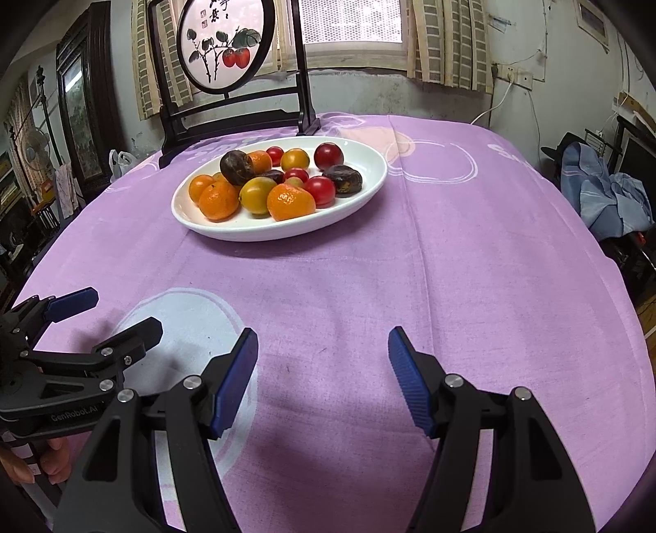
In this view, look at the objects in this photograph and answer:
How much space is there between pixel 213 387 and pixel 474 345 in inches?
5.85

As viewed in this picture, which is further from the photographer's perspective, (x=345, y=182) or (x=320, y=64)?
(x=320, y=64)

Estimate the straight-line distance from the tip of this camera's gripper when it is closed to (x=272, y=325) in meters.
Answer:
0.051

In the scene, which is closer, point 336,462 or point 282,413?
point 336,462

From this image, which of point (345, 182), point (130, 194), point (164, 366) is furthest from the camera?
point (130, 194)

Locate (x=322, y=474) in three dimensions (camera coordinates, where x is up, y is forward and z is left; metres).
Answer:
(-0.105, 0.096, 0.002)

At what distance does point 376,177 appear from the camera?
25.8 centimetres

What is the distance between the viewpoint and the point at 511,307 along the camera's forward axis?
0.490ft

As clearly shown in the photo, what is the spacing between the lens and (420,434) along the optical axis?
10.6cm

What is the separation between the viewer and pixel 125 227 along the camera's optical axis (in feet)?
0.917

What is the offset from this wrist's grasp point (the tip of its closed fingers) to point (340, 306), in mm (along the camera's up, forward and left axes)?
(10, 43, -9)

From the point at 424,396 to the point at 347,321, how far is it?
0.093 meters

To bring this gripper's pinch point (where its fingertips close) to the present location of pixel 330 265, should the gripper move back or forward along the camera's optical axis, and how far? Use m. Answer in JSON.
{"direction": "forward", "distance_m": 0.072}

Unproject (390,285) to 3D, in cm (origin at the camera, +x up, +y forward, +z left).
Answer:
(-1.3, 18.0, -4.7)

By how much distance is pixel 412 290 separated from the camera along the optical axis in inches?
6.85

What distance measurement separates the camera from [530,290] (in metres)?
0.156

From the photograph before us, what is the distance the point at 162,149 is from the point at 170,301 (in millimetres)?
478

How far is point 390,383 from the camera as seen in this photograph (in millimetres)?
130

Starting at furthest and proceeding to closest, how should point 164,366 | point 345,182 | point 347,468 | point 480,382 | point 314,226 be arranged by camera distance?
point 345,182
point 314,226
point 164,366
point 480,382
point 347,468

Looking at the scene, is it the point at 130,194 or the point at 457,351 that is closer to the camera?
the point at 457,351

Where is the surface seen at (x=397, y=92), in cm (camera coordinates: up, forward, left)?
(72.6, 82.6, -30.1)

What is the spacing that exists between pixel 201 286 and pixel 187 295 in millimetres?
15

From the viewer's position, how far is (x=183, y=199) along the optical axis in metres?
0.260

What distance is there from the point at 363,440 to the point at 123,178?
2.124 feet

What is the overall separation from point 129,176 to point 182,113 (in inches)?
7.46

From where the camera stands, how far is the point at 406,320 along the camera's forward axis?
0.158m

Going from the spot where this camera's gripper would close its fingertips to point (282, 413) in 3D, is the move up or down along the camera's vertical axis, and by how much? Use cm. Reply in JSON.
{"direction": "down", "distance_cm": 4.5}
